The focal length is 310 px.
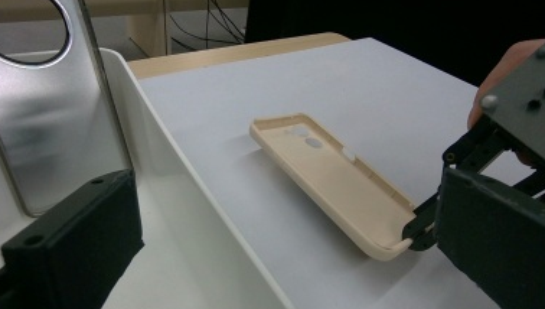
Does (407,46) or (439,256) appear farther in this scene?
(407,46)

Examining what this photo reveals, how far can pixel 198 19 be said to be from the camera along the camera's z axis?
2170mm

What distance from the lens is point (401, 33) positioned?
1.160 m

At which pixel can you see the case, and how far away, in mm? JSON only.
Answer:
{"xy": [332, 175], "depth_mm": 285}

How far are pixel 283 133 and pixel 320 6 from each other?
125.6 centimetres

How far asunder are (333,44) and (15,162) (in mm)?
538

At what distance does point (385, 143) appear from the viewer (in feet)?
1.226

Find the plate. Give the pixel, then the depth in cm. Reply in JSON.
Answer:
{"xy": [36, 93], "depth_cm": 20.9}

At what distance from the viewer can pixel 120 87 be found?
24.3 centimetres

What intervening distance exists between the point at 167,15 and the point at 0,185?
161.0cm

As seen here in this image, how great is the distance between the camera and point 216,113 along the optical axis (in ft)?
1.195

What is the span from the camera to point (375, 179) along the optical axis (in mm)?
286

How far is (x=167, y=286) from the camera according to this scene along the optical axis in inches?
7.83

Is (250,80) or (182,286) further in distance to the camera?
(250,80)

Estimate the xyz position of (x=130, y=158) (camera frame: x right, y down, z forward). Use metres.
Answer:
(-0.119, 0.003, 0.257)

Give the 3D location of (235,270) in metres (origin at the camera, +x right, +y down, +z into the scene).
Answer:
(-0.016, 0.052, 0.138)

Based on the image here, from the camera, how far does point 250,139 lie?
336mm

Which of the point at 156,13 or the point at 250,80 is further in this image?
the point at 156,13

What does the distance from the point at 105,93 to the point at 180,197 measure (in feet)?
0.387
